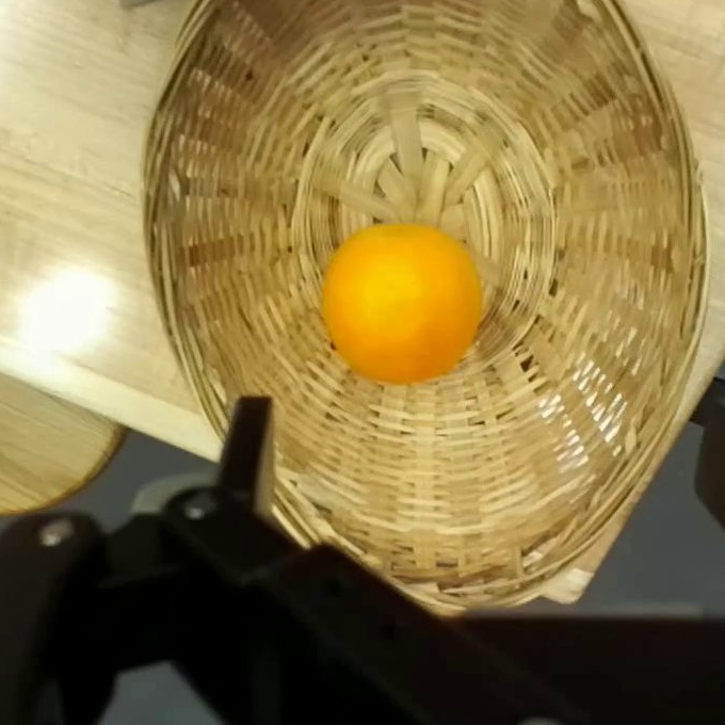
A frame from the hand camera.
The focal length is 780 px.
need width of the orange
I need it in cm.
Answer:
5.5
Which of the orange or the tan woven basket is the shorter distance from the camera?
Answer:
orange
